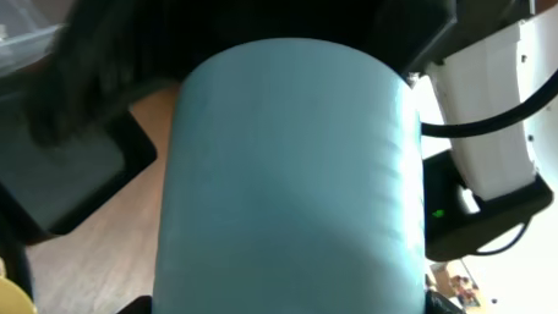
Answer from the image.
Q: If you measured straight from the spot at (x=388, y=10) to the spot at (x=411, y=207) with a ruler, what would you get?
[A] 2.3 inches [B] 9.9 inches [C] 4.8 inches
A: A
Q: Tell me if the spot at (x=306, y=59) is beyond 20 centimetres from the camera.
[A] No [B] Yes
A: A
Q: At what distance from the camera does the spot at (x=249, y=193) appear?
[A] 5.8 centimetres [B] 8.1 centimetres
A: B
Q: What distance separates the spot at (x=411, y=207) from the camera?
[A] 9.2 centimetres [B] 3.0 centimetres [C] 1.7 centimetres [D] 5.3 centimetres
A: A
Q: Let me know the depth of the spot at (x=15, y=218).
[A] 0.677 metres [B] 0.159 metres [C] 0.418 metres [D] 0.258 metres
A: C
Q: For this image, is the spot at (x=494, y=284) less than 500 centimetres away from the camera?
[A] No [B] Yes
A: B
